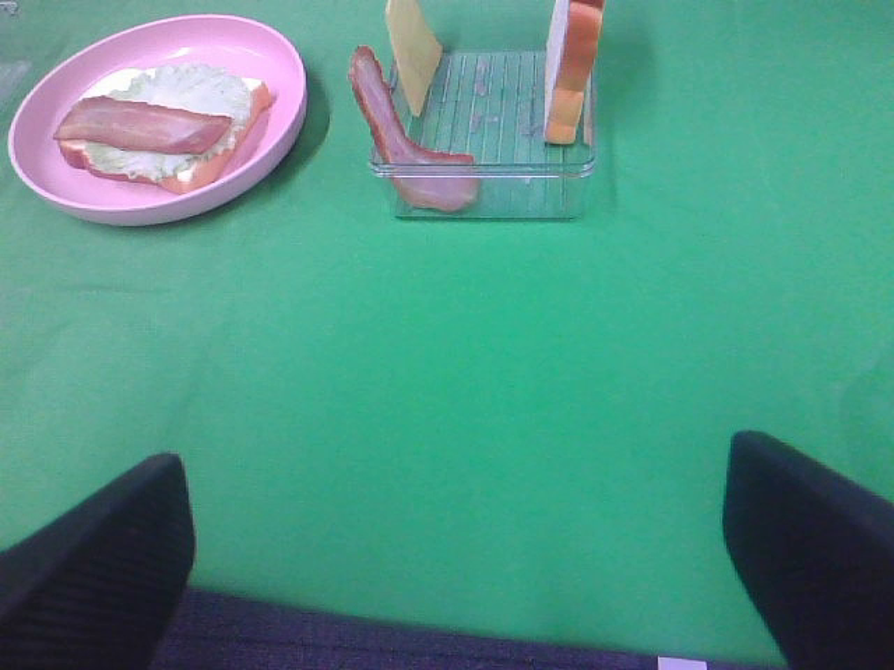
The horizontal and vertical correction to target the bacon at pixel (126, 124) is 8.3 in to the left and 0.8 in up.
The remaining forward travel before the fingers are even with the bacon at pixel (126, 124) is 15.6 in.
